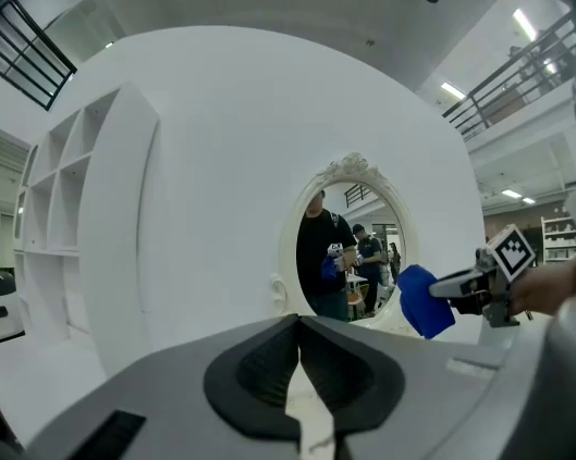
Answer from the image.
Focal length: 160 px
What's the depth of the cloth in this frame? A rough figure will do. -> 0.23 m.
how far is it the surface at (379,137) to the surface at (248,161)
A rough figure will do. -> 0.58 m.
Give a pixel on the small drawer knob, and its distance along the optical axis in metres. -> Small drawer knob not visible.
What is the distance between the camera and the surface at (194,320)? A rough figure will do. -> 0.52 m.
